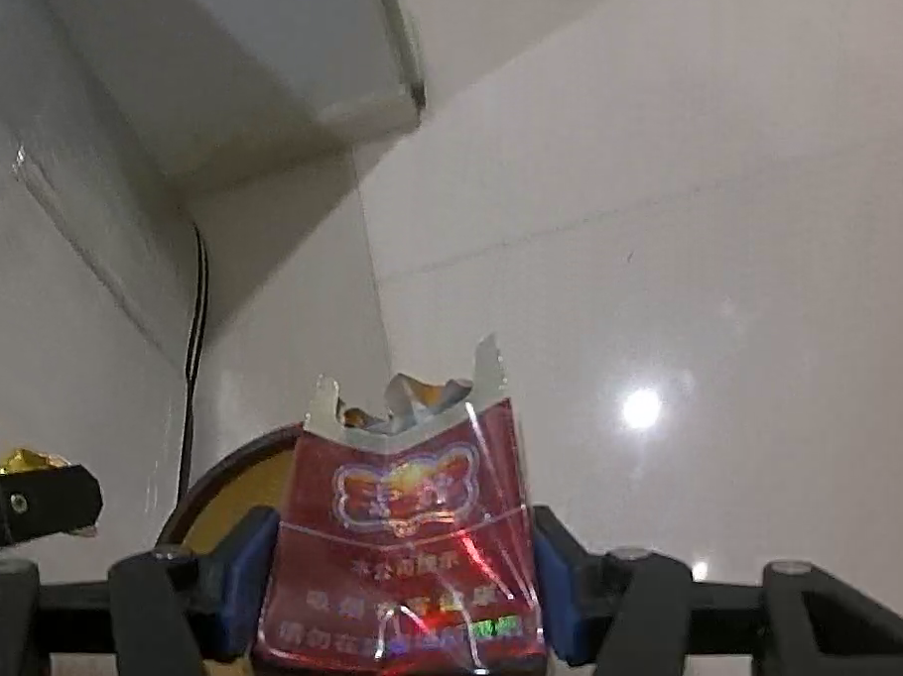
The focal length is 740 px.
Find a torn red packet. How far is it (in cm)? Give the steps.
Pixel: (403, 558)
Endpoints: (278, 542), (526, 501)
Apparent size = sqrt((526 - 278)^2 + (542 - 501)^2) = 251 px
Real size ≈ 4.3 cm
Depth = focal length * real size / apparent size = 740 * 4.3 / 251 = 12.7 cm
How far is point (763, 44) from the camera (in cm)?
105.0
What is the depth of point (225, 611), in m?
0.094
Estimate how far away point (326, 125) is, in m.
1.092
